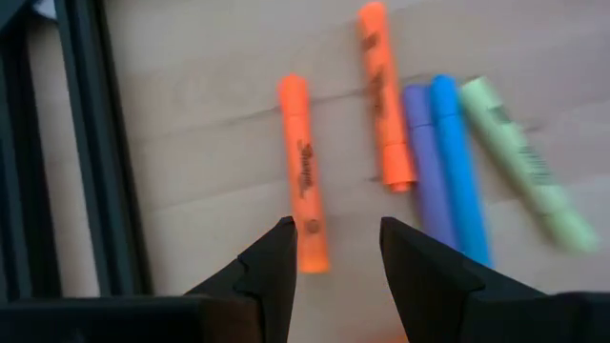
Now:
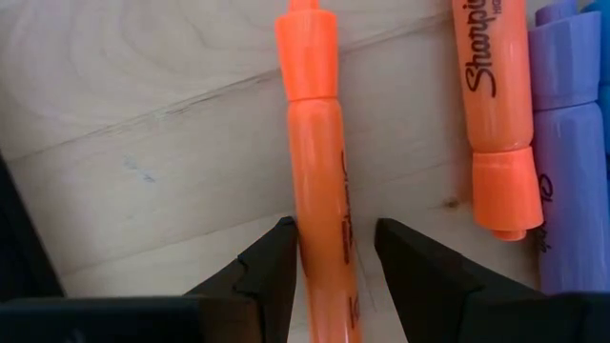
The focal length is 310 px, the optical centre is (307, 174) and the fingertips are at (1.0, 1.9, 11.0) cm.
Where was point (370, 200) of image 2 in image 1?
[328, 174]
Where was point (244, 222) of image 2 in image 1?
[257, 185]
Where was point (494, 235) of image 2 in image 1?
[392, 188]
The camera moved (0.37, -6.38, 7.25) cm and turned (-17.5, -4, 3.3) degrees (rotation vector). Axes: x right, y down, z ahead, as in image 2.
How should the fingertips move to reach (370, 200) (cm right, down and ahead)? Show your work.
In image 1: (328, 174)
Lens distortion: small
Without the rotation = (328, 174) rotated by (17.5, 4, -3.3) degrees = (349, 74)
Disparity in y = 74 − 200 = -126 px
Pixels from centre = 74 − 174 = -100 px
Depth = (focal length × move down − pixels from centre × move ahead) / disparity = (310 × (-6.38) − (-100) × 7.25) / (-126) = (-1977.8 − (-725)) / (-126) = -1252.8 / (-126) = 9.9 cm
Right of the camera = (x − centre x) × depth / focal length = (370 − 307) × 9.9 / 310 = 2.0 cm
Down from the camera = (y − centre y) × depth / focal length = (200 − 174) × 9.9 / 310 = 0.8 cm
From the fingertips = (right, down, depth) − fingertips = (2.0, 0.8, 9.9) − (1.0, 1.9, 11.0) = (1.0, -1.1, -1.1) cm
If I closed now, would that point be between the fingertips? maybe
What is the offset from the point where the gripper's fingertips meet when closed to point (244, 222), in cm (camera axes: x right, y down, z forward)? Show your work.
In image 1: (257, 185)
Lens distortion: small
Without the rotation = (257, 185) rotated by (17.5, 4, -3.3) degrees = (276, 91)
Disparity in y = 91 − 222 = -131 px
Pixels from centre = 91 − 174 = -83 px
Depth = (focal length × move down − pixels from centre × move ahead) / disparity = (310 × (-6.38) − (-83) × 7.25) / (-131) = (-1977.8 − (-601.75)) / (-131) = -1376.05 / (-131) = 10.5 cm
Right of the camera = (x − centre x) × depth / focal length = (244 − 307) × 10.5 / 310 = -2.1 cm
Down from the camera = (y − centre y) × depth / focal length = (222 − 174) × 10.5 / 310 = 1.6 cm
From the fingertips = (right, down, depth) − fingertips = (-2.1, 1.6, 10.5) − (1.0, 1.9, 11.0) = (-3.1, -0.3, -0.5) cm
If I closed now, would that point be between the fingertips? maybe
